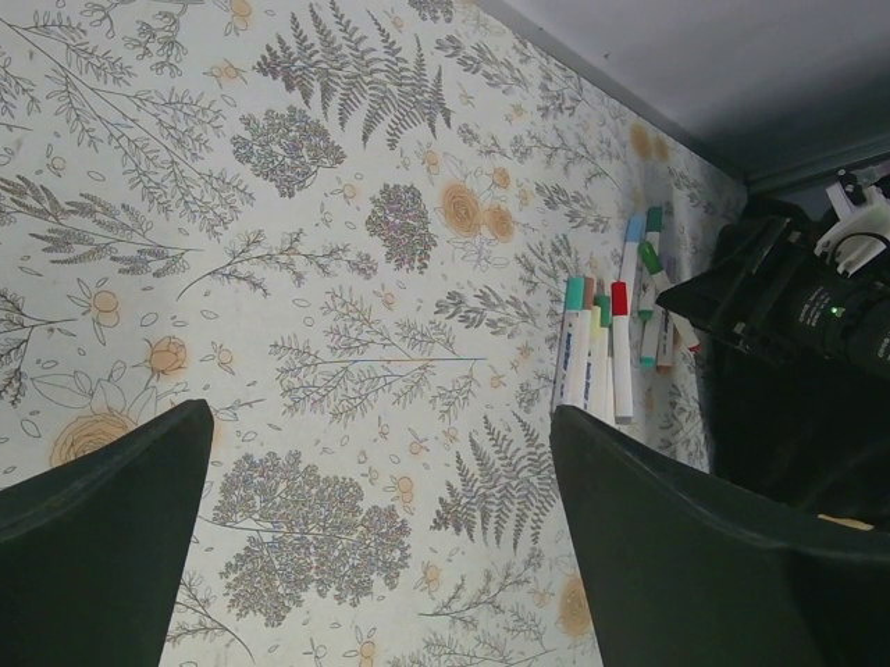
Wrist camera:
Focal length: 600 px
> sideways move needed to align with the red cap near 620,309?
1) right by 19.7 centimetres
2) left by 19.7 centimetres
1)
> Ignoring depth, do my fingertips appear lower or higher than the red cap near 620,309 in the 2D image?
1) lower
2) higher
1)
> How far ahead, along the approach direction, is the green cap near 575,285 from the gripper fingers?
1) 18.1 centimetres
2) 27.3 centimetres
2)
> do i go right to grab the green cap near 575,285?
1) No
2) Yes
2)
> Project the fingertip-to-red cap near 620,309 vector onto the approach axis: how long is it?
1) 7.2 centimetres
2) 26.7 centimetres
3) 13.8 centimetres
2)
